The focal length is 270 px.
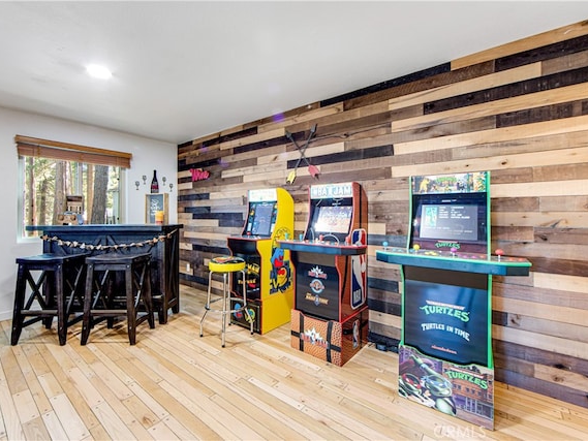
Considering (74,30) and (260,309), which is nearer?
(74,30)

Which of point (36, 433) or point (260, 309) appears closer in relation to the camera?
point (36, 433)

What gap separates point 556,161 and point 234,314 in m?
3.34

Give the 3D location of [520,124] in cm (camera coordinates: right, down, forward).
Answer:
(178, -76, 210)

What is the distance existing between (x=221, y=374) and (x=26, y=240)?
3.48 meters

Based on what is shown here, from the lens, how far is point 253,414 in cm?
182

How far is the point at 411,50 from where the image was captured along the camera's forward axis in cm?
227

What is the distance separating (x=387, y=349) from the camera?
266cm

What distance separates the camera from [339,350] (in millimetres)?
2382

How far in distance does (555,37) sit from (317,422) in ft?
10.5

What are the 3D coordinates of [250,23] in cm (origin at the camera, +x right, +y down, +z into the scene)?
(-31, -142, 198)

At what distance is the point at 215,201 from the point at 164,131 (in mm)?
1413

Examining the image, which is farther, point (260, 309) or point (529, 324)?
point (260, 309)

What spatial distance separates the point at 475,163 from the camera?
7.50 feet

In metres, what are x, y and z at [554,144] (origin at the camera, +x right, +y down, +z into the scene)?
(1.93, -0.57, 1.97)

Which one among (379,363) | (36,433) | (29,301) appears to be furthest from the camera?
(29,301)

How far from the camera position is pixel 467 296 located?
1.79 metres

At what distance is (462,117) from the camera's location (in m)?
2.36

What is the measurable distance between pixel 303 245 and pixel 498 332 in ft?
5.65

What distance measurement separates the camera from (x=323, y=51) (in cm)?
231

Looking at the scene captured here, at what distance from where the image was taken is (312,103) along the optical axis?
336 cm

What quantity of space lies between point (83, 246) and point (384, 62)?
3.87m

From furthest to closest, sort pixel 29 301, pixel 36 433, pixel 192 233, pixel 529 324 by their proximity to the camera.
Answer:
pixel 192 233 → pixel 29 301 → pixel 529 324 → pixel 36 433
